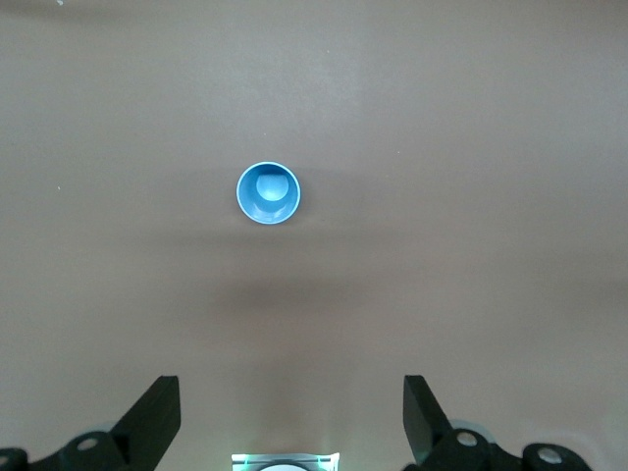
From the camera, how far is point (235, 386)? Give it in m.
0.660 m
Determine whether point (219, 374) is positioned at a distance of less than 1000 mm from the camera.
yes
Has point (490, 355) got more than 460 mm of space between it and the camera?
yes
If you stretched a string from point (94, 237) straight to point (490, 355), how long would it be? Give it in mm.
692 mm
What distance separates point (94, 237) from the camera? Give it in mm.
579 mm
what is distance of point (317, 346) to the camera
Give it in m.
0.651 m
